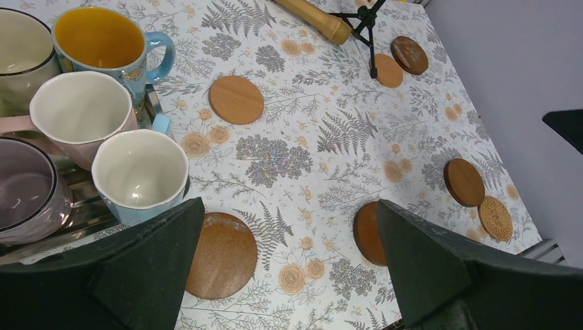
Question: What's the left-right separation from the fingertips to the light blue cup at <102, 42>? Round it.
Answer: 23 cm left

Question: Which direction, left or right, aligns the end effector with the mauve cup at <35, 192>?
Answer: left

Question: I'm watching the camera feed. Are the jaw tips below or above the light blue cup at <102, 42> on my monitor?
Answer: below

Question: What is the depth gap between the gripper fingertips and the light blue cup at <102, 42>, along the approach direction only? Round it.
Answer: 26 cm

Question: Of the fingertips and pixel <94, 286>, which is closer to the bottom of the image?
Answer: pixel <94, 286>

